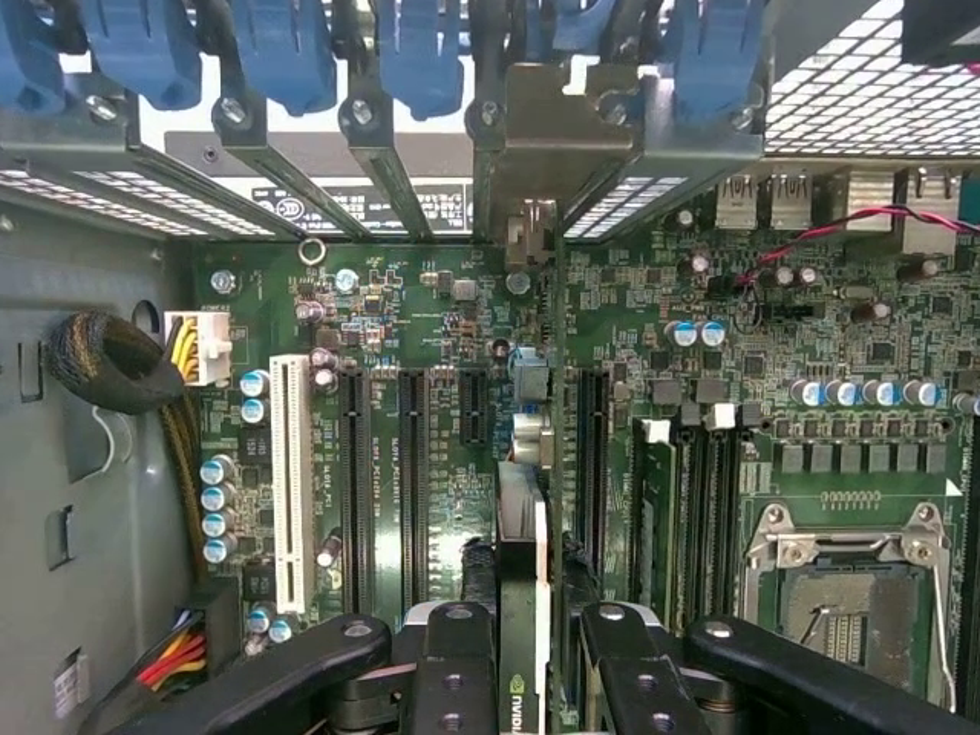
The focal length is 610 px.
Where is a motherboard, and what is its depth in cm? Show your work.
Pixel: (763, 460)
Edges: (202, 444), (969, 470)
Apparent span = √((969 - 202)² + (470 - 444)²) = 767 px
Physical span ≈ 27.4 cm
Depth = focal length × physical span / apparent span = 610 × 27.4 / 767 = 21.8 cm
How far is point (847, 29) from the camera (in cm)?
9.7
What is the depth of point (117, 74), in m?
0.084
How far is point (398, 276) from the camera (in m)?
0.206
